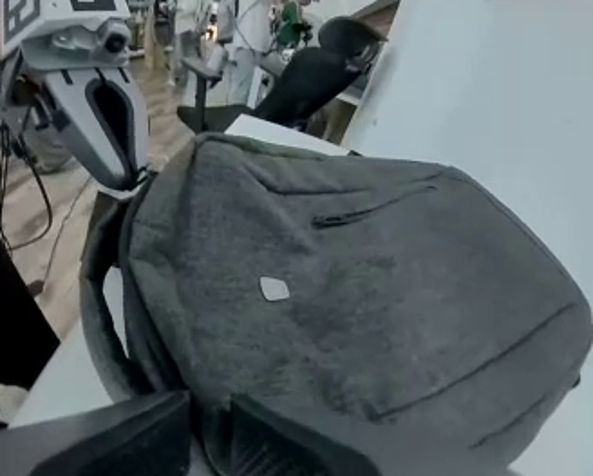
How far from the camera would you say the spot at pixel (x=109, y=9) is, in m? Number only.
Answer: 0.142
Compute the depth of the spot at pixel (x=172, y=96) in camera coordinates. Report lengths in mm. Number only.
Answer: 2816
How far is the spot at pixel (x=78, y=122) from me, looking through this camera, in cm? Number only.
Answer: 14.1
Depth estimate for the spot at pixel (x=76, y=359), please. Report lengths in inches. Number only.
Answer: 4.7
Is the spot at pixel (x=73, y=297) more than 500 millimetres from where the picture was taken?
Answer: yep
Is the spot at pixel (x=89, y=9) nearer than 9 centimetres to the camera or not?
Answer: nope
